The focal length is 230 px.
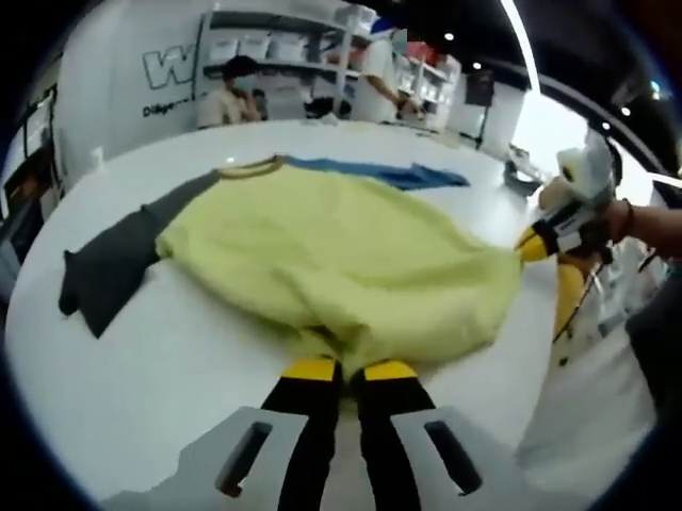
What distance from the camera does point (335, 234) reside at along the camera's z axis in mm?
228

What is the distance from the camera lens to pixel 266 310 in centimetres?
13.7

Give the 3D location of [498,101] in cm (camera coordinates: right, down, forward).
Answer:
(323.0, -326.7, 312.4)

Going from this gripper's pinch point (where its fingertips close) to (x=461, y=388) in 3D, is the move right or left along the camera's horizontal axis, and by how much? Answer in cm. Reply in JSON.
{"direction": "right", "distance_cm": 8.2}

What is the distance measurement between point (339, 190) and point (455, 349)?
0.256 m

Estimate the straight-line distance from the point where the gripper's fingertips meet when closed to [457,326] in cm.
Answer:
8.1

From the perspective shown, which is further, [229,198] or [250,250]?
[229,198]

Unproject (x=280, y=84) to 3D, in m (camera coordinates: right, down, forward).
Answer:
(-0.766, -2.026, 2.037)

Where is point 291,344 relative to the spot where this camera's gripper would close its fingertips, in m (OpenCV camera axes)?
(-0.031, 0.005, 0.008)

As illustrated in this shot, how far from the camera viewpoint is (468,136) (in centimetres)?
170.9

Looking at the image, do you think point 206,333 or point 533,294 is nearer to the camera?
point 206,333

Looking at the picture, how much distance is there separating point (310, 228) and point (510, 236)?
0.329 metres

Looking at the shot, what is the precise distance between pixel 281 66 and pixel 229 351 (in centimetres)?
271.2

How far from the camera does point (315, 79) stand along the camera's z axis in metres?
2.213

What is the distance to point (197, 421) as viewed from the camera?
81 millimetres

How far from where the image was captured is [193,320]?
5.12 inches

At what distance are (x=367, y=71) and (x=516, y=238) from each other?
4.642 ft

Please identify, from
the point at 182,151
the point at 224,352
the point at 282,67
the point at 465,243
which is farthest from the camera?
the point at 282,67

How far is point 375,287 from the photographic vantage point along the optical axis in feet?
0.572

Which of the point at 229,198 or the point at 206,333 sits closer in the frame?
the point at 206,333

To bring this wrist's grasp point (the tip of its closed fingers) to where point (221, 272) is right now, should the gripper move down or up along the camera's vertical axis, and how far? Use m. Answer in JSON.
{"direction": "up", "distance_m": 0.038}

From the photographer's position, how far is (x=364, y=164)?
0.430 m

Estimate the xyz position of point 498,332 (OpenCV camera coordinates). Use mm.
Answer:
(133, 67, 157)

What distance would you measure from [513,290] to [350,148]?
20.14 inches

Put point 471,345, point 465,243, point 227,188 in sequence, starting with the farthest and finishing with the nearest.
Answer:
point 227,188 > point 465,243 > point 471,345

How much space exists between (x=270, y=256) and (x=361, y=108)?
1540 mm

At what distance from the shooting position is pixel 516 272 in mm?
210
